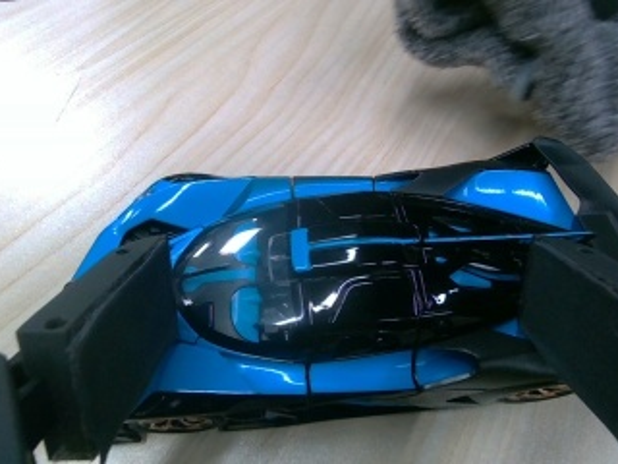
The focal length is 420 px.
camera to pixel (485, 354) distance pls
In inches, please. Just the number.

3.8

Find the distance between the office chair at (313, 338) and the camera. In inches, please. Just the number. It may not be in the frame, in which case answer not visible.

not visible

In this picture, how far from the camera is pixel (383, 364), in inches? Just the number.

3.8

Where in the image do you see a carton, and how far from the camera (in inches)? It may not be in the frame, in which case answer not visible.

not visible

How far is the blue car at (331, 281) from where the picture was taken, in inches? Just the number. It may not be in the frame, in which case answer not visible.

3.8

